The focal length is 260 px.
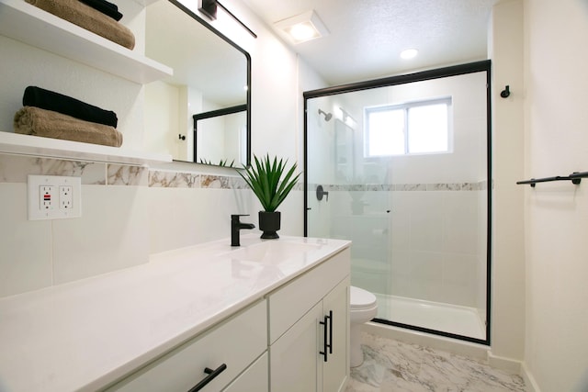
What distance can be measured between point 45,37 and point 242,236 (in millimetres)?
1164

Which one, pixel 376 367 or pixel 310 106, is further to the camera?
pixel 310 106

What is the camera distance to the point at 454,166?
2.38m

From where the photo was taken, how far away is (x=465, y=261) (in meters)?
2.36

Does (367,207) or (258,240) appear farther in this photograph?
(367,207)

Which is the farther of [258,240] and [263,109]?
[263,109]

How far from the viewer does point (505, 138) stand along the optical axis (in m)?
1.67

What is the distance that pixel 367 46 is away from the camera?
220 cm

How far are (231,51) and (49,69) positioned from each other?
976mm

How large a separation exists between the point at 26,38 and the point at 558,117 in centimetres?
199

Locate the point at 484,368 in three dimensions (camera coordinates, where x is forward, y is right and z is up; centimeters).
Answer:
(171, 125, -113)

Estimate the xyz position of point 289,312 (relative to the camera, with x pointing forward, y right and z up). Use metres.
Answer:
(0.88, -0.01, -0.39)

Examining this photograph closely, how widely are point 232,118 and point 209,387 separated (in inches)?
51.7

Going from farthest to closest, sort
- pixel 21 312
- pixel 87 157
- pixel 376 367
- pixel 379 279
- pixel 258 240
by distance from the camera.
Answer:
pixel 379 279 → pixel 376 367 → pixel 258 240 → pixel 87 157 → pixel 21 312

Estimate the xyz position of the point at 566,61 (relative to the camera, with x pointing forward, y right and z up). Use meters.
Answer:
(1.12, 1.16, 0.57)

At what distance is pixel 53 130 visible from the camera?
2.13 feet

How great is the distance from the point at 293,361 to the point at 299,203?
59.8 inches

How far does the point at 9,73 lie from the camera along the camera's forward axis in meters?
0.69

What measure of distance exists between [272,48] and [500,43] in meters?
1.52

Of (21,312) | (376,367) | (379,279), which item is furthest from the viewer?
(379,279)

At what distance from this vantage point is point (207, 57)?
1390 millimetres

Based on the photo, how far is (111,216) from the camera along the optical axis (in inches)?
35.3

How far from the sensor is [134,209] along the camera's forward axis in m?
0.97
